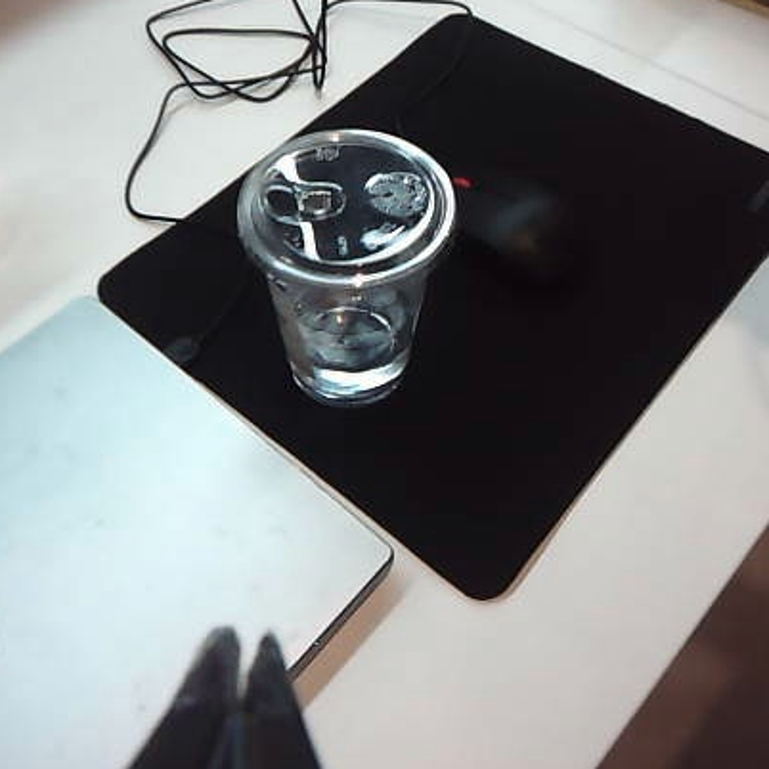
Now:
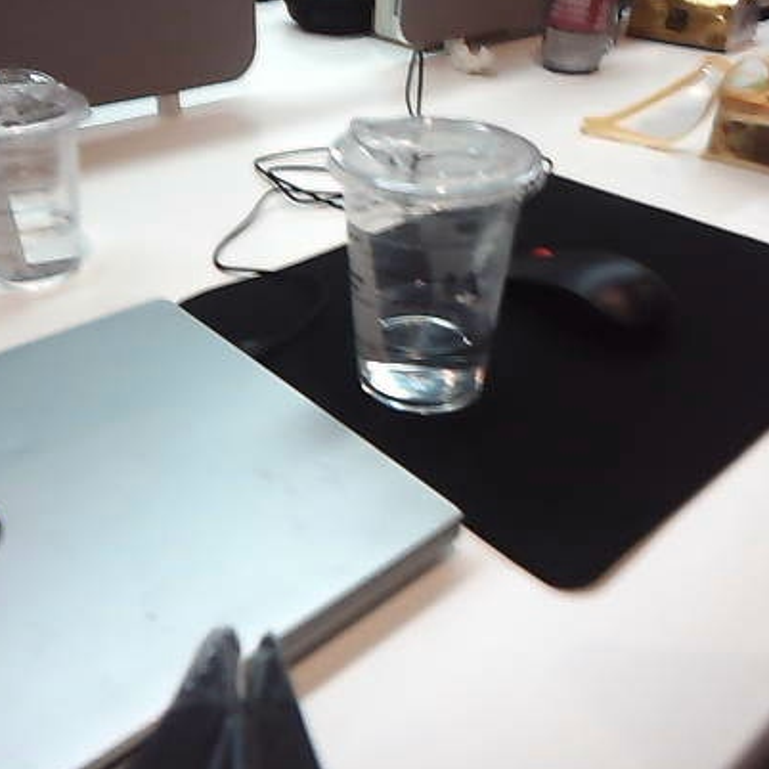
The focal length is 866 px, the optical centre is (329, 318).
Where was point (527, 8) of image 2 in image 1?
out of view
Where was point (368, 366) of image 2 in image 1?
[298, 370]
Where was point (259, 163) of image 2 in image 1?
[151, 27]
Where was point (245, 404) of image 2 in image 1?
[189, 439]
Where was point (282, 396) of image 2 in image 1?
[222, 424]
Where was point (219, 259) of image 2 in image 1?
[131, 201]
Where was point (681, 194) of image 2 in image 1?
[605, 35]
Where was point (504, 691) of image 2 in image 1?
[434, 715]
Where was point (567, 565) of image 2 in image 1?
[484, 575]
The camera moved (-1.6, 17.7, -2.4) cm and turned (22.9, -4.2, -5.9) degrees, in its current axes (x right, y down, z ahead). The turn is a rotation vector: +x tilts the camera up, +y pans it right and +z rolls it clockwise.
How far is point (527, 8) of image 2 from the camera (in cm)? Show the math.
In image 1: out of view, so can't triangulate
Depth ≈ 110.0 cm
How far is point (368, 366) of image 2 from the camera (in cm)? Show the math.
In image 1: (298, 370)
Lens distortion: small
Corrected for the turn = (298, 370) rotated by (-22.9, 4.2, 5.9) degrees = (337, 746)
Disparity in y = 746 - 366 = 380 px
Pixels from centre = 746 - 318 = 428 px
Depth = (focal length × move down - pixels from centre × move ahead) / disparity = (866 × 17.7 - 428 × (-2.4)) / 380 = (15328.2 - (-1027.2)) / 380 = 16355.4 / 380 = 43.0 cm
